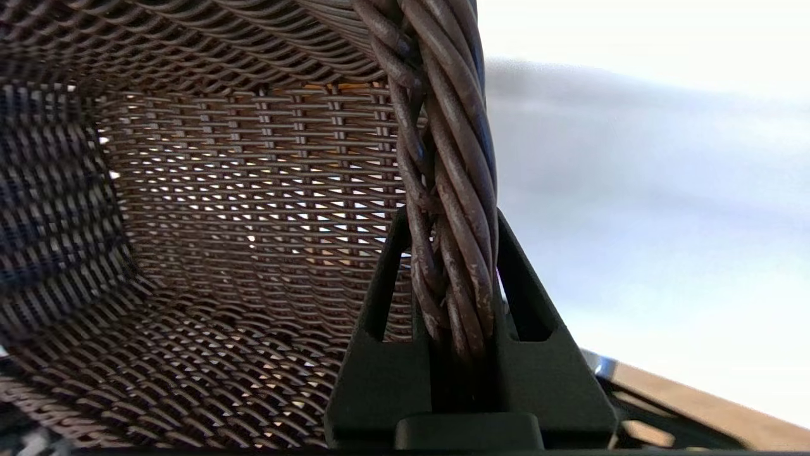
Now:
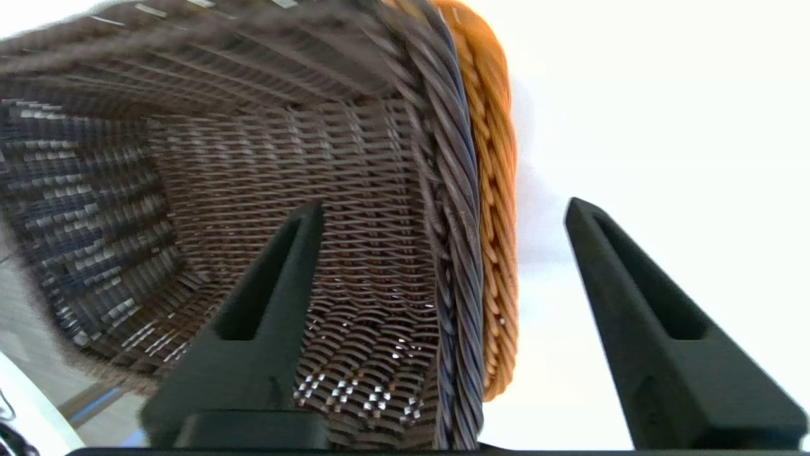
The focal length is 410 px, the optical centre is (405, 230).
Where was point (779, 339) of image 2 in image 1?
[590, 183]
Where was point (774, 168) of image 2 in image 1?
[592, 37]
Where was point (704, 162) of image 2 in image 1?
[547, 31]
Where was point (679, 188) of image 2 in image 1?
[530, 53]
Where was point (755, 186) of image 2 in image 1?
[579, 53]
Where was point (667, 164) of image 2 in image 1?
[523, 33]
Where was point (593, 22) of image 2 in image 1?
out of view
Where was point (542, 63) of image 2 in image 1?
out of view
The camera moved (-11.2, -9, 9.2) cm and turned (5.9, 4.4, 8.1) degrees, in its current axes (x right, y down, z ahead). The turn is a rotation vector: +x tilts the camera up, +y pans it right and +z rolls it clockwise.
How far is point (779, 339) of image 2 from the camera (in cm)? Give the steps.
Same point in image 1: (590, 183)
Lens distortion: small
With the camera's turn undone = (590, 183) rotated by (-5.9, -4.4, -8.1) degrees = (547, 204)
Shift in x = 547 - 779 = -232 px
Pixels from centre = 547 - 405 = 142 px
Depth = (focal length × move right - pixels from centre × move ahead) / shift = (410 × (-11.2) - 142 × 9.2) / (-232) = (-4592 - 1306.4) / (-232) = -5898.4 / (-232) = 25.4 cm
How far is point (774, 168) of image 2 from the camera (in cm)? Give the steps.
Same point in image 1: (592, 37)
Lens distortion: small
With the camera's turn undone = (592, 37) rotated by (-5.9, -4.4, -8.1) degrees = (524, 71)
Shift in x = 524 - 774 = -250 px
Pixels from centre = 524 - 405 = 119 px
Depth = (focal length × move right - pixels from centre × move ahead) / shift = (410 × (-11.2) - 119 × 9.2) / (-250) = (-4592 - 1094.8) / (-250) = -5686.8 / (-250) = 22.7 cm
